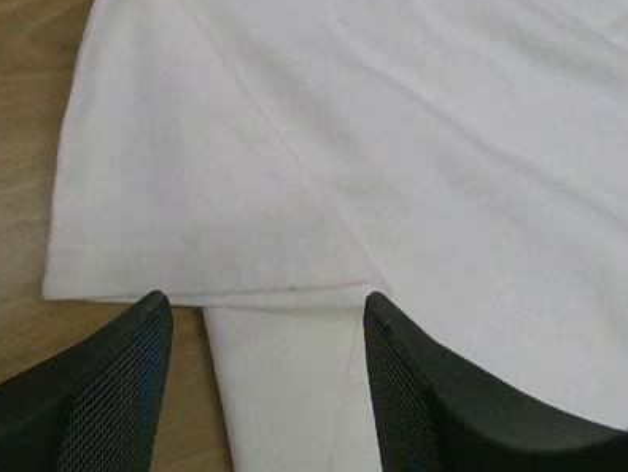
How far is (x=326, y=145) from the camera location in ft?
0.86

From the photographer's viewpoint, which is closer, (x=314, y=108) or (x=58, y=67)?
(x=58, y=67)

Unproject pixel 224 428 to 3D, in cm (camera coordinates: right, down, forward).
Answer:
(-3.5, 7.5, 24.3)

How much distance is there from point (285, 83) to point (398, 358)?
177mm

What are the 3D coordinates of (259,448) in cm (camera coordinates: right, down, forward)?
(-2.1, 8.3, 24.4)

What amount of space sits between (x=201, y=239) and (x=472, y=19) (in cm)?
16.5

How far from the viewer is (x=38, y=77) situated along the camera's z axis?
0.739 feet

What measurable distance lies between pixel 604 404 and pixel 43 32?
301 mm

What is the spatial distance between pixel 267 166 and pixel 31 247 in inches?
3.73

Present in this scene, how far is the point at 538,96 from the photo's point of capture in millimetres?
304

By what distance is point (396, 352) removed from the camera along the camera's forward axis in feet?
0.35

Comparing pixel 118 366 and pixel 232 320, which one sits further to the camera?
pixel 232 320

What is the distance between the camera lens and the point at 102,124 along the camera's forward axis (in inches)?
9.10

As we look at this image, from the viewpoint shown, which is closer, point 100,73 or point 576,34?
point 100,73

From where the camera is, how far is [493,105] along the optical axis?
0.29m

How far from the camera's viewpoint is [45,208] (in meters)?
0.22

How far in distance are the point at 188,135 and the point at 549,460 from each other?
0.21m

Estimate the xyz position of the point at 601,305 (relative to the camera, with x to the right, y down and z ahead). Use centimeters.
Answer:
(14.1, 3.4, 31.1)

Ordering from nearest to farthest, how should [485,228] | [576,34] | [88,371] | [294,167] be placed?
[88,371]
[294,167]
[485,228]
[576,34]

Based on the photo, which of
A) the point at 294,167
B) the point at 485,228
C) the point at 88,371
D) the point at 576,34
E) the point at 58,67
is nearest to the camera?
the point at 88,371

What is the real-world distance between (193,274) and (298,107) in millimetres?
81

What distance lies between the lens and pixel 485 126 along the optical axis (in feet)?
0.96

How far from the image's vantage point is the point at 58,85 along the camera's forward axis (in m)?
0.23
